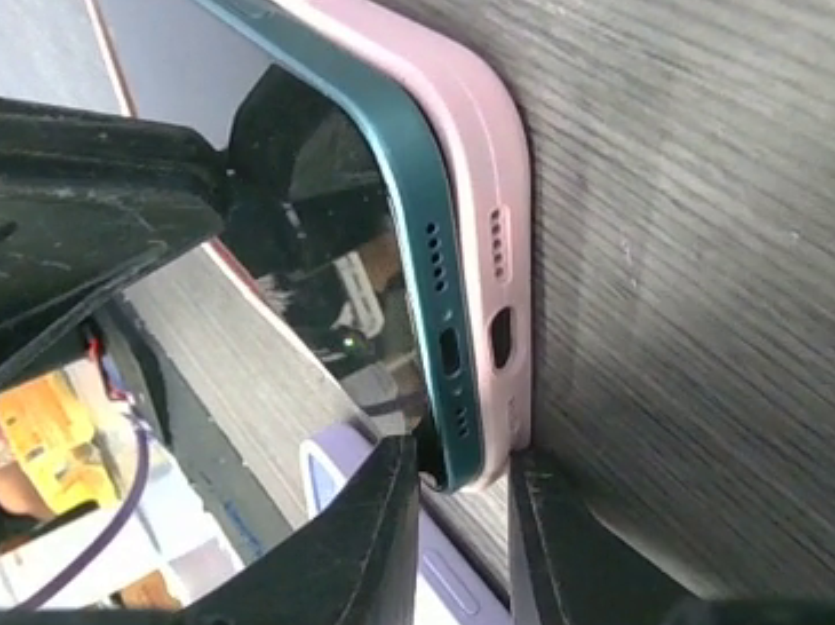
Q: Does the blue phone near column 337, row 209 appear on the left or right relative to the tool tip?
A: I'd say left.
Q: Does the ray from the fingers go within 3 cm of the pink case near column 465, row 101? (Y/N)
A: N
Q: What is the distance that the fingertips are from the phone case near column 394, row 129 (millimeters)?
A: The fingertips are 63 mm from the phone case near column 394, row 129.
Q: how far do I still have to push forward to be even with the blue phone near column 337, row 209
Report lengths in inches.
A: Close to 0.6 in.
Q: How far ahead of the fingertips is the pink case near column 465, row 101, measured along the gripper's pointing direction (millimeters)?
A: Still 10 mm.
